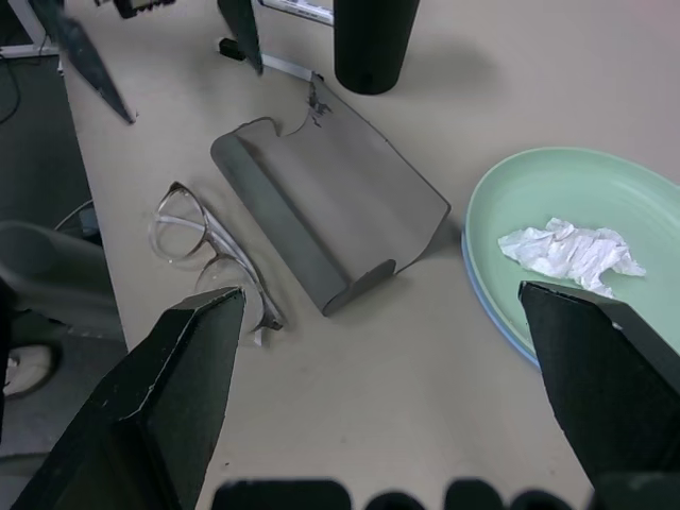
[INFO] pixel (306, 85) z-depth (centimetres): 37.0
[INFO] the light blue plate at pixel (489, 307) z-depth (centimetres): 25.0
[INFO] pixel (125, 272) z-depth (centimetres): 27.9
